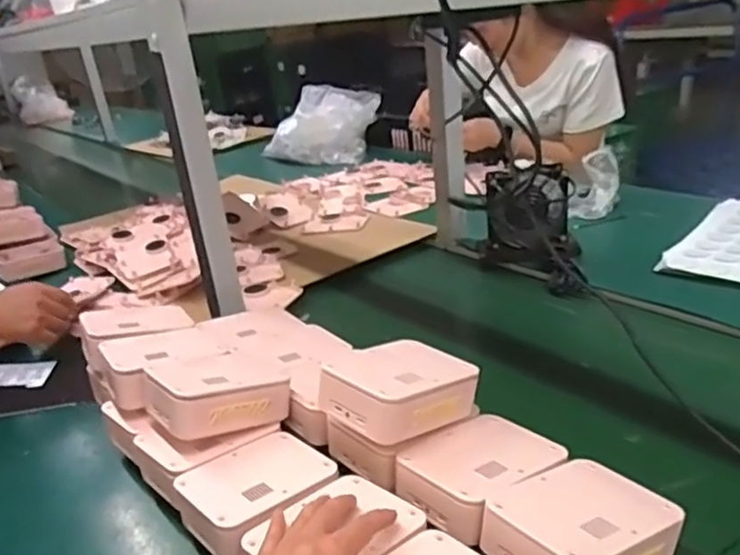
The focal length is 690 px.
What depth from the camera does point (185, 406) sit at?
0.621 metres

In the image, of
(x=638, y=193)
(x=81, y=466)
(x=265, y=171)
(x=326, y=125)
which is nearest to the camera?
(x=81, y=466)

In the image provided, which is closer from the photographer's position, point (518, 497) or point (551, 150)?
point (518, 497)

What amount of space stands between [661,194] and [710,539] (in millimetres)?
924

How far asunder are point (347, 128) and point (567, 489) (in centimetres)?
147.8

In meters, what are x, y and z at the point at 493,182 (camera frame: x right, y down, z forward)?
(0.188, -0.142, 1.102)

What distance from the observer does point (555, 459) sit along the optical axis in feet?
1.915

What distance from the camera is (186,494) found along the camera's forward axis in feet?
1.923

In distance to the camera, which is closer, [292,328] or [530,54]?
[292,328]

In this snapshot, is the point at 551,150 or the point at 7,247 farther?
the point at 551,150

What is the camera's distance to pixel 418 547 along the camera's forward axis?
502 mm

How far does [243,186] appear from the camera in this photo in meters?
1.714

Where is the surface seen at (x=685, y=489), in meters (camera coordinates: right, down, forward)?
(0.268, 0.182, 0.591)

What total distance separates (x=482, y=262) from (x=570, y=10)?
2.266ft

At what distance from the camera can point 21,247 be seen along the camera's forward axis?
136.1cm

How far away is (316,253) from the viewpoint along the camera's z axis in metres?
1.199

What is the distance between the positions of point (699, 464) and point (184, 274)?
81.1 centimetres

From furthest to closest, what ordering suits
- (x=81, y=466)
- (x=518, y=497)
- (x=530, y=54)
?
1. (x=530, y=54)
2. (x=81, y=466)
3. (x=518, y=497)

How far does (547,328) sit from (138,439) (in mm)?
582

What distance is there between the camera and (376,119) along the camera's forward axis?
6.418ft

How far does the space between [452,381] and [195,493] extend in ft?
0.817

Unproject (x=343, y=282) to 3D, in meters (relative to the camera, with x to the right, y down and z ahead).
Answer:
(-0.045, 0.010, 1.141)

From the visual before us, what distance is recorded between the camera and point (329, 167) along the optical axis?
1.896 m
